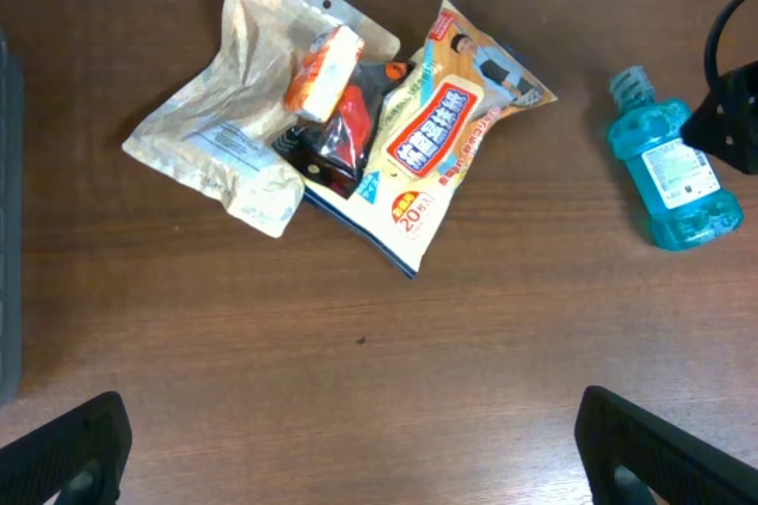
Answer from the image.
<question>Relative to my fingertips, how far to the side is the teal bottle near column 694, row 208 (metres)? Tell me briefly.</question>
<answer>0.303 m to the right or so.</answer>
<question>How far must the jaws travel forward to reach the level of the teal bottle (metres)? Tell me briefly.</question>
<answer>I'd say 0.311 m.</answer>
